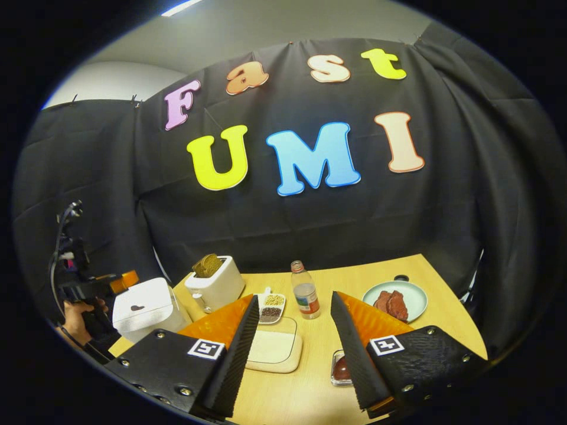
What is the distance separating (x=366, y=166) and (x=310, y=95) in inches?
16.48

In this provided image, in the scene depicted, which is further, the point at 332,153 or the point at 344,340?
the point at 332,153

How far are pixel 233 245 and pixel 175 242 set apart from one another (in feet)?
1.225

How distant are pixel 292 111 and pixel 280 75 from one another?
249 mm

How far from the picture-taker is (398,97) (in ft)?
1.906

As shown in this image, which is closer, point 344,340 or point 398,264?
point 344,340

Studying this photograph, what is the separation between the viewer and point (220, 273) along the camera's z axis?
0.570 metres

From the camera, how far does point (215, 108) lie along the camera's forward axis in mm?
743

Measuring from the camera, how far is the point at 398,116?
60.6 cm

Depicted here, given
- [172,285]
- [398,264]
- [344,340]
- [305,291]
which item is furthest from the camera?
[172,285]

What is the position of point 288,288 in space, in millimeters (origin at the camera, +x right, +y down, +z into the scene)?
(16, 315, 642)

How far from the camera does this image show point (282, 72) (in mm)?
656

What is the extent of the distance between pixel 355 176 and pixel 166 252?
1.091 m

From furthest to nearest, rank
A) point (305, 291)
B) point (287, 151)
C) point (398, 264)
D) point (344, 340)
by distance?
point (287, 151) > point (398, 264) > point (305, 291) > point (344, 340)

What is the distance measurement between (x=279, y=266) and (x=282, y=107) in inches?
32.39

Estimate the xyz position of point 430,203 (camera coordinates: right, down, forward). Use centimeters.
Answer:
(64.9, -4.7, 65.8)

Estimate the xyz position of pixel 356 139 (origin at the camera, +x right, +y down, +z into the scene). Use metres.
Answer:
(0.290, -0.336, 0.678)

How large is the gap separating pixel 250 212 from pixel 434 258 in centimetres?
90.7

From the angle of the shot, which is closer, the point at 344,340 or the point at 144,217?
the point at 344,340

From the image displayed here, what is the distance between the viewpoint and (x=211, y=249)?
36.29 inches

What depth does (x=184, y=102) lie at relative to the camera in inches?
29.69

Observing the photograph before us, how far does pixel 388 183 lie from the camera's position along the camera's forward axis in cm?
68.8

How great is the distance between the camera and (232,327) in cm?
9.0
